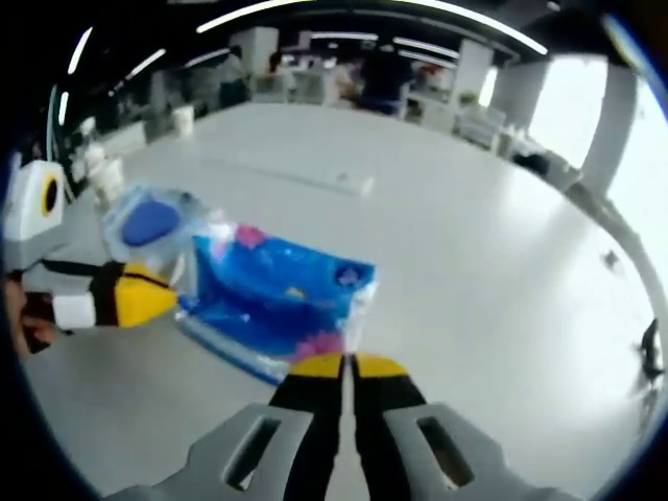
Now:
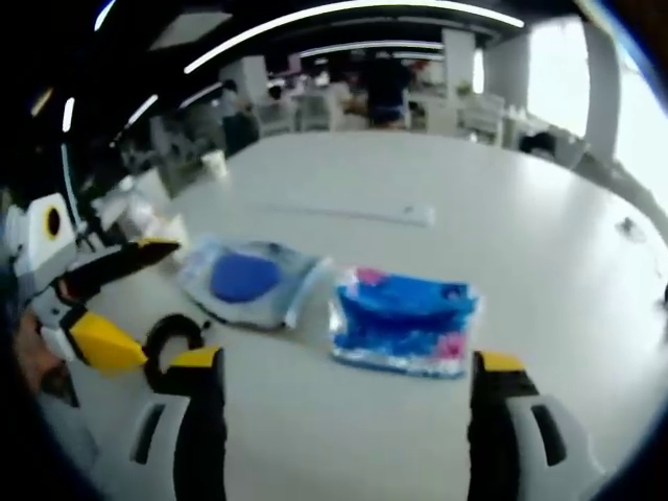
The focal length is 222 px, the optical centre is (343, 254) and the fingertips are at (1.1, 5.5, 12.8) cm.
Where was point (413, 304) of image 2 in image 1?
[288, 280]
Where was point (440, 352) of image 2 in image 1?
[304, 354]
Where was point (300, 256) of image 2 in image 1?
[198, 206]
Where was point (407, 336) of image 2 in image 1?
[268, 323]
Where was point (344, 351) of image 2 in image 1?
[188, 317]
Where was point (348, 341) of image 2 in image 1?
[195, 307]
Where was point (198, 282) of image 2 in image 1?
[115, 224]
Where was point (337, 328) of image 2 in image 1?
[189, 287]
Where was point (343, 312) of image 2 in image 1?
[196, 269]
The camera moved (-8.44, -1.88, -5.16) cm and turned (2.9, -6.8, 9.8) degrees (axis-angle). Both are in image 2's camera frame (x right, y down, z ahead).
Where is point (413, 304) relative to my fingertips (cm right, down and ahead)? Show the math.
Match in image 1: (288, 280)
Lens distortion: small
With the camera's turn undone = (288, 280) rotated by (-2.9, 6.8, -9.8) degrees = (321, 297)
Shift in x = 321 - 413 = -92 px
Pixels from centre = 321 - 343 = -22 px
Depth = (focal length * move right - pixels from centre * move ahead) / shift = (222 * (-8.44) - (-22) * (-5.16)) / (-92) = (-1873.68 - 113.52) / (-92) = -1987.2 / (-92) = 21.6 cm
Right of the camera ≈ 7.2 cm
Down from the camera ≈ 5.1 cm
From the fingertips = (right, down, depth) - fingertips = (7.2, 5.1, 21.6) - (1.1, 5.5, 12.8) = (6.1, -0.4, 8.8) cm
Between the fingers? no
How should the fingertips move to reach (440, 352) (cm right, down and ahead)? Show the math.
Match in image 1: (304, 354)
Lens distortion: too large to triangulate
Depth by eye ≈ 17.4 cm
Right of the camera ≈ 8.8 cm
Down from the camera ≈ 8.9 cm
From the fingertips = (right, down, depth) - fingertips = (8.8, 8.9, 17.4) - (1.1, 5.5, 12.8) = (7.7, 3.4, 4.6) cm
Between the fingers? no
